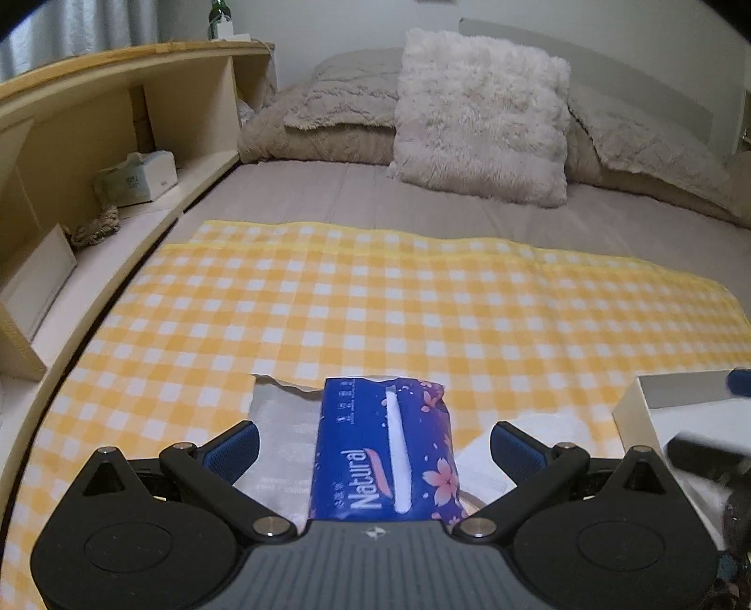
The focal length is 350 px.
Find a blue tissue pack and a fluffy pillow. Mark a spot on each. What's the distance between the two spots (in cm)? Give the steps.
Blue tissue pack: pixel (384, 452), depth ≈ 18.3 cm
Fluffy pillow: pixel (481, 106), depth ≈ 51.0 cm
Offset across the image ≈ 52.3 cm
Depth offset = 51.0 − 18.3 = 32.7 cm
Distance = √(offset across the image² + depth offset²) = √(52.3² + 32.7²) = 61.7 cm
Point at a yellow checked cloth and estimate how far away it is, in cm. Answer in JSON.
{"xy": [520, 329], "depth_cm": 35.3}
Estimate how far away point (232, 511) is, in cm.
6.4
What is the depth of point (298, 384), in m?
0.280
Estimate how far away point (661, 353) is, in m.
0.321
